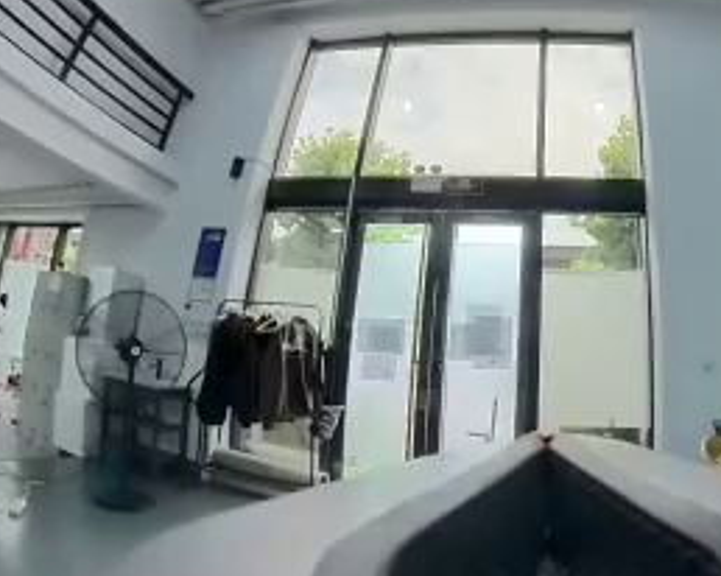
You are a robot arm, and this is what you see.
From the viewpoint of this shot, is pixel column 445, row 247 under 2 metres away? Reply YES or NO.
NO.

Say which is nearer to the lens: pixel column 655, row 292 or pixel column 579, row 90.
Pixel column 655, row 292.

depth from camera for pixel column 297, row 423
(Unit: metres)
~3.83 metres.

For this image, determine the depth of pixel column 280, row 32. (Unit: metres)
~4.33 metres.

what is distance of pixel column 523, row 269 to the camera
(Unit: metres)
~3.15 metres.

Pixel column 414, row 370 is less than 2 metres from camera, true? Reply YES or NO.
NO.

